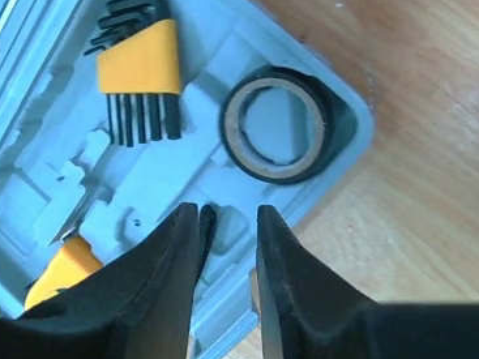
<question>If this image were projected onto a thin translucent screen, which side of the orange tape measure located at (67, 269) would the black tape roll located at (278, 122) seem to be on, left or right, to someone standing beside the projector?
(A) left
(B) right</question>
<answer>(B)</answer>
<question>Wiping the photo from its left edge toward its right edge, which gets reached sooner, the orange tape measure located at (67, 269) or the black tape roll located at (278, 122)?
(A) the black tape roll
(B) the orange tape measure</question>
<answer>(B)</answer>
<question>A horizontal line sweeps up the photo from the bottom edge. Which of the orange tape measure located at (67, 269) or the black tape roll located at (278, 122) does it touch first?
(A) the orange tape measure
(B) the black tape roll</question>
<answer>(A)</answer>
